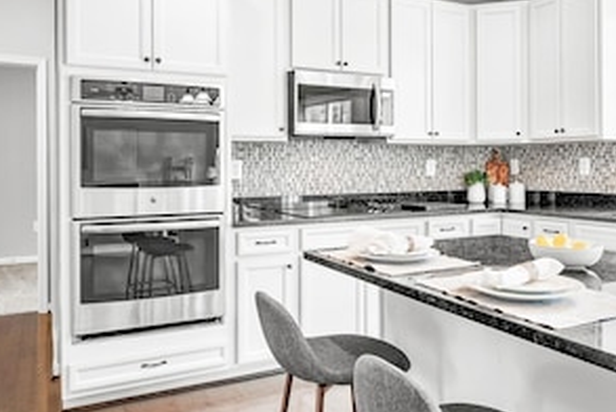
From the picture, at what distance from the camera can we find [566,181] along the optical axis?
4.54 m

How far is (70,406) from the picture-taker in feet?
10.6

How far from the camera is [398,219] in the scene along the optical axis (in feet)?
12.9

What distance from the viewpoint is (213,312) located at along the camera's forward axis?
3491 mm

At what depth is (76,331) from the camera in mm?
3211

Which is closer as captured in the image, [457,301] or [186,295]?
[457,301]

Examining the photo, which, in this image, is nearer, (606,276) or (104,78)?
(606,276)

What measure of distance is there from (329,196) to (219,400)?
1.71 metres

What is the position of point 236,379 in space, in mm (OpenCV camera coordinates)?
(-402, 992, 3634)

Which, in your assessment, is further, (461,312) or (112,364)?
(112,364)

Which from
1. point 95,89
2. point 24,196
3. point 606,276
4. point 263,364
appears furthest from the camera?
point 24,196

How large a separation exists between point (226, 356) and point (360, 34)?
2.26m

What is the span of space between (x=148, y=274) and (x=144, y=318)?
23cm

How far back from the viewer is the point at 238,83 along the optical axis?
12.5ft

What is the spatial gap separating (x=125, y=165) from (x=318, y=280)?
51.8 inches

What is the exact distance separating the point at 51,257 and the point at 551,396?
4.11 m

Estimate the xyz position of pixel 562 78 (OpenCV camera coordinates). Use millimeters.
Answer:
(1783, -892, 4158)

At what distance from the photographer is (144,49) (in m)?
3.29

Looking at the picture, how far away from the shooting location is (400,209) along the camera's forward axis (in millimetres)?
4422

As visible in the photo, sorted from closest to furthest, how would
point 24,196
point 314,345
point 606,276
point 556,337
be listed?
point 556,337
point 606,276
point 314,345
point 24,196

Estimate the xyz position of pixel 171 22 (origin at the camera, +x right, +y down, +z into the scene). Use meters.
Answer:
(-0.74, -1.01, 3.34)

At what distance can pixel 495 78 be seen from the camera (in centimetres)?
452

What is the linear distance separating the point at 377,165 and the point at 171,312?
79.2 inches
